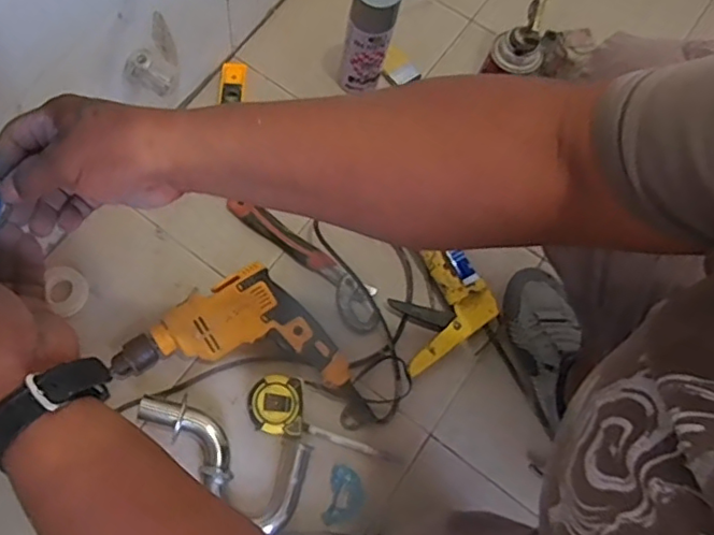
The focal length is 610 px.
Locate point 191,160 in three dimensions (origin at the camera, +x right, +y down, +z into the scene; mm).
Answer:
(-100, -64, 353)

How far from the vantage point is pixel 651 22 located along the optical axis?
1182 millimetres

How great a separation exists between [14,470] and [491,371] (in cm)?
65.3

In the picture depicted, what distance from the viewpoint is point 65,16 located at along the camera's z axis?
568 millimetres

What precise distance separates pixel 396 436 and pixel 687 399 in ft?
1.799

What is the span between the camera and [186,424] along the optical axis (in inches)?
29.25

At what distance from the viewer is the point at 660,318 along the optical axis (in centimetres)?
33.5

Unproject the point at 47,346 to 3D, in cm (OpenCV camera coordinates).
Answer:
(-18.1, 4.6, 33.7)

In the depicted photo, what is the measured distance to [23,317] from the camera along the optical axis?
0.332m

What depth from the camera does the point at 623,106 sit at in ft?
1.002

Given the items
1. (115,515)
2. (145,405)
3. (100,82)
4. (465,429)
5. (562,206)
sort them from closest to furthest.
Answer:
1. (115,515)
2. (562,206)
3. (100,82)
4. (145,405)
5. (465,429)

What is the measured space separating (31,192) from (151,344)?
43.2 cm

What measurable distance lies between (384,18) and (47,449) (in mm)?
683

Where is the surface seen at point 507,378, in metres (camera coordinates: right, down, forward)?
(0.190, 0.145, 0.853)

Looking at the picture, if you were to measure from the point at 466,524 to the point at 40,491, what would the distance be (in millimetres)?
331

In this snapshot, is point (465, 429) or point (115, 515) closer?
point (115, 515)

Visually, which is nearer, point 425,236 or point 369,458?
point 425,236

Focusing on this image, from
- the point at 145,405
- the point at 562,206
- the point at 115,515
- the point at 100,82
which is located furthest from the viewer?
the point at 145,405

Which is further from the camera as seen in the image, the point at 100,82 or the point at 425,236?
the point at 100,82

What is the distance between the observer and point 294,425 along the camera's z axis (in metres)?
0.774

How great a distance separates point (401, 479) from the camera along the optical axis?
2.614 ft

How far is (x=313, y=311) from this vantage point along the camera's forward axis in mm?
854

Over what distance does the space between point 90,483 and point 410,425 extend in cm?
57.4
